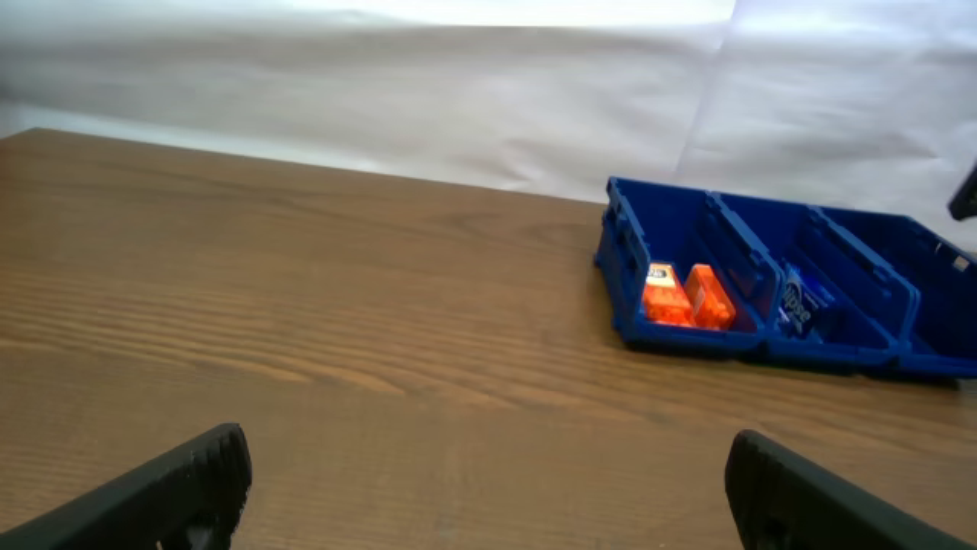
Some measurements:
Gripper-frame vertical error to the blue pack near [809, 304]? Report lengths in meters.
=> 0.129 m down
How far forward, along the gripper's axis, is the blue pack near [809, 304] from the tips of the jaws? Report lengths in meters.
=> 0.300 m
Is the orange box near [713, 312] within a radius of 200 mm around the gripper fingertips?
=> no
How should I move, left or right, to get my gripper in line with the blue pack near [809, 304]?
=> right
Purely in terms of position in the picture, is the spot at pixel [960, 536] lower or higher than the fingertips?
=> lower
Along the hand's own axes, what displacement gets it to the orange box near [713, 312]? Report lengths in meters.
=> 0.160 m to the right, 0.115 m down, 0.258 m forward
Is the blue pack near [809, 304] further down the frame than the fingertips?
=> no
